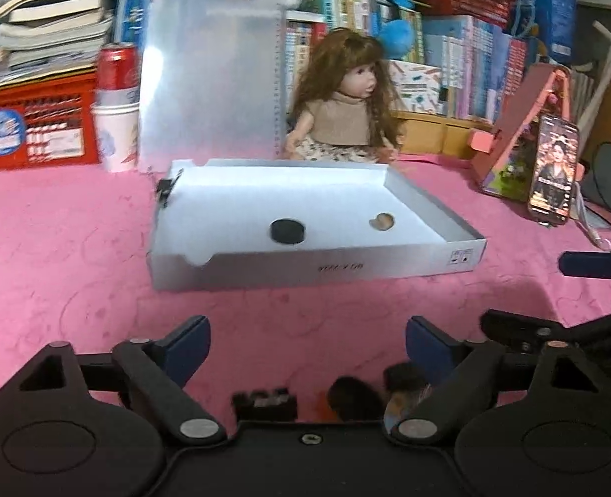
### Which object lies further away from the lens, the doll near 348,110 or the black disc near 287,231?
1. the black disc
2. the doll
2

### Which one is less deep in the scene, the red crate near 9,131 or the open white box near 313,265?
1. the red crate
2. the open white box
2

### How far away from the viewer does the pink stand near 514,120 sit?
1. 112.0 cm
2. 11.5 cm
3. 24.6 cm
4. 52.4 cm
4

### Now determine: the spot at 385,272 or the spot at 463,221, which is farther from the camera?
1. the spot at 463,221
2. the spot at 385,272
1

